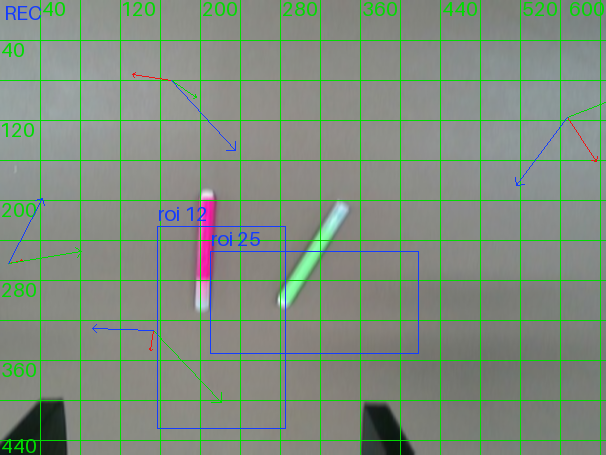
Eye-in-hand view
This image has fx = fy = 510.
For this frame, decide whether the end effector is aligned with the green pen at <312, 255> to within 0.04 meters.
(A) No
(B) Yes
A
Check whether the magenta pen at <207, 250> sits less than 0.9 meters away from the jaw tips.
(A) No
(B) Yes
B
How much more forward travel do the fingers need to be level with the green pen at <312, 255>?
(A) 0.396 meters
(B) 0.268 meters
A
